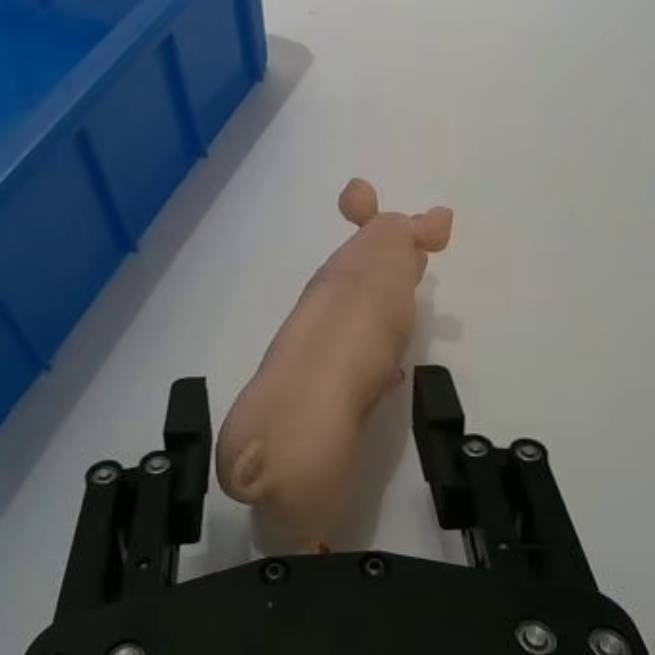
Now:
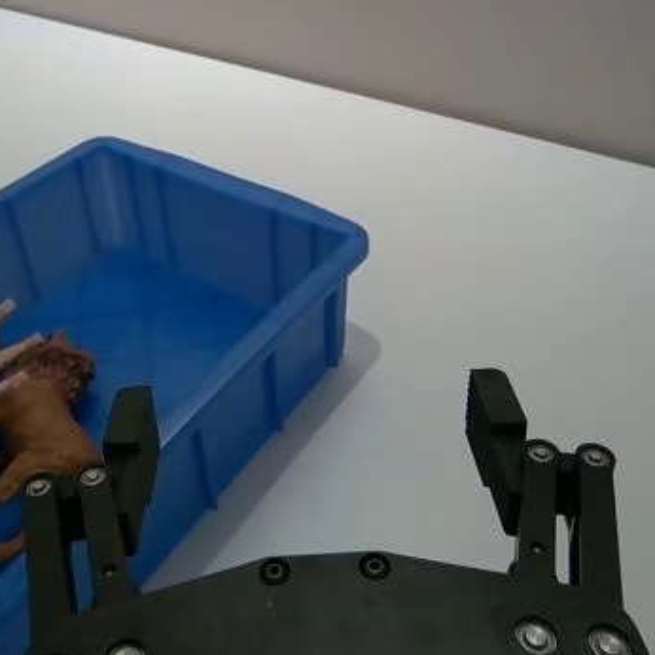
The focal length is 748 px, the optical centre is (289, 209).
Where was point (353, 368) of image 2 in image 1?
[282, 81]
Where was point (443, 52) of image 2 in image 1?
out of view
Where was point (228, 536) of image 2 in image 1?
[155, 280]
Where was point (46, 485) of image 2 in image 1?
on the gripper
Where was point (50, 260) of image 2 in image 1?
out of view
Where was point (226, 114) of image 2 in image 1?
out of view
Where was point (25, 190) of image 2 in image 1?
out of view
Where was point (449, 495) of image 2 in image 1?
[416, 192]
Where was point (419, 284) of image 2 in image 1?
out of view
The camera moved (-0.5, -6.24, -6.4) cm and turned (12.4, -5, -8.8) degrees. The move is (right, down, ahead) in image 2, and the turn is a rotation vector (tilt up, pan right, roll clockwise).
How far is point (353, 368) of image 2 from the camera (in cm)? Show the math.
Match in image 1: (282, 81)
Lens distortion: small
Corrected for the turn = (282, 81) rotated by (-12.4, 5, 8.8) degrees = (354, 249)
Parallax in y = 249 - 368 = -119 px
Pixels from centre = 249 - 209 = 40 px
Depth = (focal length * move down - pixels from centre * move ahead) / parallax = (748 * (-6.24) - 40 * (-6.4)) / (-119) = (-4667.52 - (-256)) / (-119) = -4411.52 / (-119) = 37.1 cm
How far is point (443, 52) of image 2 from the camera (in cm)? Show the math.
Match in image 1: out of view, so can't triangulate
Estimated depth ≈ 56.4 cm
